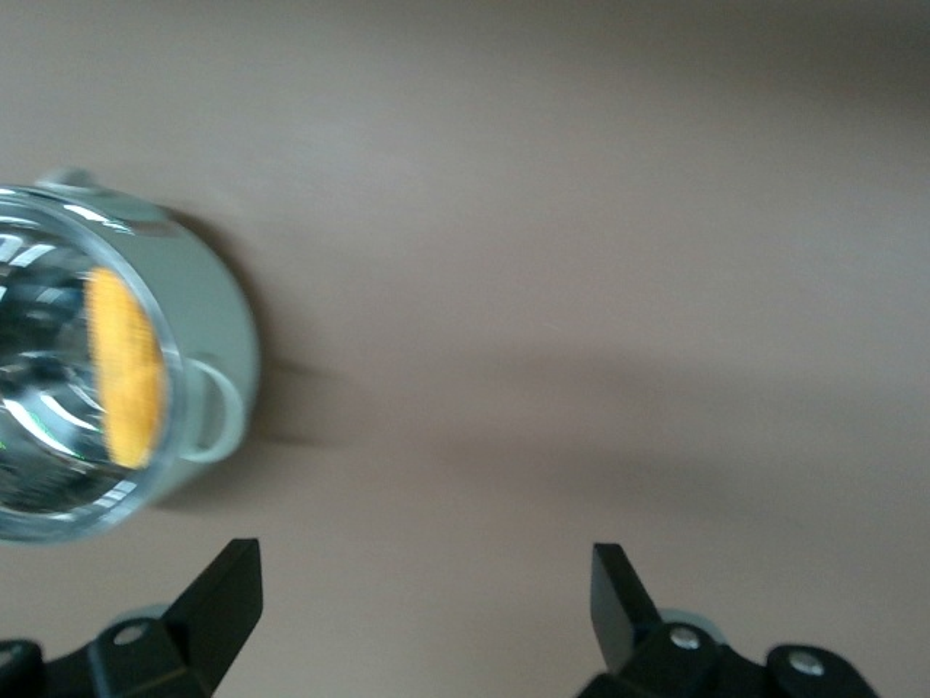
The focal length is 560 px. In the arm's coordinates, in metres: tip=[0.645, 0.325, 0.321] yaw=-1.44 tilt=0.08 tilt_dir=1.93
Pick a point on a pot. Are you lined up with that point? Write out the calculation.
Pot: pixel (218, 335)
Spot straight below the gripper: (483, 370)
Error right in the picture: about -0.190 m
Error up in the picture: about 0.038 m
Picture right, in the arm's axes = (cos(yaw), sin(yaw)) = (cos(-1.44), sin(-1.44)) = (0.130, -0.991)
Picture up, in the arm's axes = (-sin(yaw), cos(yaw)) = (0.991, 0.130)
Move = error right * picture right + error up * picture up = -0.190 * (0.130, -0.991) + 0.038 * (0.991, 0.130) = (0.013, 0.193) m
Goal = tip + move = (0.645, 0.325) + (0.013, 0.193) = (0.658, 0.518) m
Distance to move = sqrt(0.013^2 + 0.193^2) = 0.193 m
Lined up (within 0.02 m)? 0.193 >= 0.02, so no
